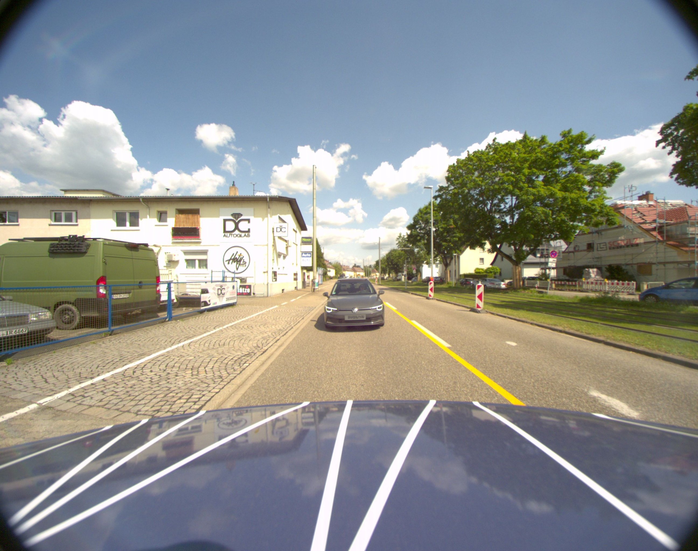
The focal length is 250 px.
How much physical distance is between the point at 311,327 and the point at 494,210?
24.2 metres

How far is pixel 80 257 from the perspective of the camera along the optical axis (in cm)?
660

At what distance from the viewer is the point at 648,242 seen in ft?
76.1

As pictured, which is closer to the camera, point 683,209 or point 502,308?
point 502,308

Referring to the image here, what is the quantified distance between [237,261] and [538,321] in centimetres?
1774

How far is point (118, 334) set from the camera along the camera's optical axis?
247 inches

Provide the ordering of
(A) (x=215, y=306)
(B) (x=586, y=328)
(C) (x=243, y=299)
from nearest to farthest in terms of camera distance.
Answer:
1. (B) (x=586, y=328)
2. (A) (x=215, y=306)
3. (C) (x=243, y=299)

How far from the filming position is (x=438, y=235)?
127ft

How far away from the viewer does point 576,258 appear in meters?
31.8

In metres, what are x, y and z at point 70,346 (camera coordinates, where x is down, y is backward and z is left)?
(1.43, -5.15, 5.88)

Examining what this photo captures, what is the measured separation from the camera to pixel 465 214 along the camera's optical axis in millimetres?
22813

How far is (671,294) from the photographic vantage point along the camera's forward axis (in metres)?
11.7

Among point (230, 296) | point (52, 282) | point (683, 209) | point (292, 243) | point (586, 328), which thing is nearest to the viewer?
point (52, 282)

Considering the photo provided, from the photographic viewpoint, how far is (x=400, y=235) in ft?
185

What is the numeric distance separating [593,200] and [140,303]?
28126mm

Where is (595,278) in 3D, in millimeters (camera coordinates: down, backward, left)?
(29, -25732, -25713)

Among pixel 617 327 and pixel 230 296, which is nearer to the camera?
pixel 617 327

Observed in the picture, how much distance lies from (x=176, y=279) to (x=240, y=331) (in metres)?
14.1

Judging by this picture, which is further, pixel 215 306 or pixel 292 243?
pixel 292 243

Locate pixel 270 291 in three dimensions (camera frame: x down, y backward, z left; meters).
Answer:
(0.95, -17.85, 5.81)

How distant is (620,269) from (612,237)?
4.20 metres

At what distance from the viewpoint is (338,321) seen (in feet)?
21.7

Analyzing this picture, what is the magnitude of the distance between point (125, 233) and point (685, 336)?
2836 cm
